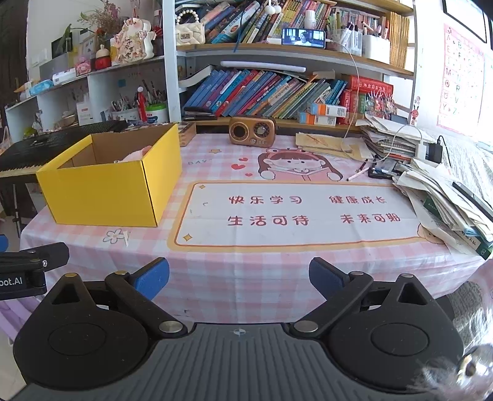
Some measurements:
Which side should I shove the box at <86, 190> from, left or right, so it slides out of the frame across the more distant side edge?
Answer: Left
Pulling the box at <86, 190> to centre it in the picture: is the trailing edge its left or right side?
Answer: Left
